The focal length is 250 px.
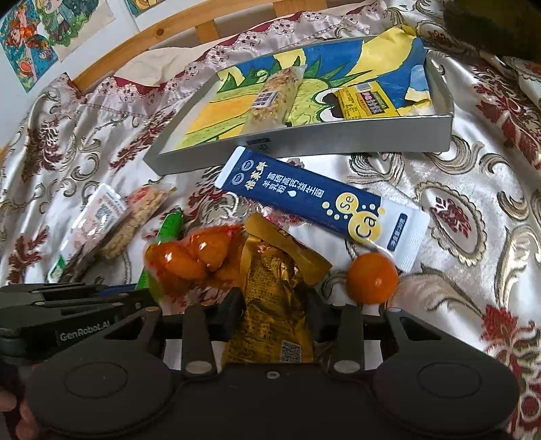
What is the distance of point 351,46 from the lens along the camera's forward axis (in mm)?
300

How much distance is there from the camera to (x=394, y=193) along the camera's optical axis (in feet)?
0.57

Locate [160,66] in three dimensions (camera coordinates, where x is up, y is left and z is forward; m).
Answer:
(0.393, 0.267, 0.456)

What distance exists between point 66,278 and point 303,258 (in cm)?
26.8

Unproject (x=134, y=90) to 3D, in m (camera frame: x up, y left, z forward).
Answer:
(0.301, 0.293, 0.410)

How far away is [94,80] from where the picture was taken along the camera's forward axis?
19.11 inches

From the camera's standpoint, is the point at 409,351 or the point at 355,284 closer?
the point at 409,351

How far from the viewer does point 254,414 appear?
0.04 metres

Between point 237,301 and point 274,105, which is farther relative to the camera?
point 274,105

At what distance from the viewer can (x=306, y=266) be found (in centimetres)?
14.1

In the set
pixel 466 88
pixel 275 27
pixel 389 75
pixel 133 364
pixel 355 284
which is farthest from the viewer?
pixel 275 27

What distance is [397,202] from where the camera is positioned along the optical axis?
6.48 inches

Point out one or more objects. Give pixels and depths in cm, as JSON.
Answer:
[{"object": "orange packet", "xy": [189, 254], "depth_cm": 17.4}, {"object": "blue sachet", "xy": [304, 200], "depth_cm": 18.6}, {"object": "gold foil snack packet", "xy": [271, 305], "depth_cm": 12.7}, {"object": "wooden bed rail", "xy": [152, 37], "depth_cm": 43.0}, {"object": "orange ball", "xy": [372, 278], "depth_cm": 14.5}]

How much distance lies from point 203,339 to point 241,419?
0.109 feet

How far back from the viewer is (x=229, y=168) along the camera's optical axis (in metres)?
0.23

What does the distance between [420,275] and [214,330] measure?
5.12 inches

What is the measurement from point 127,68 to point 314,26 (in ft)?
1.48

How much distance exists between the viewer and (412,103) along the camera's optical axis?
0.20 meters
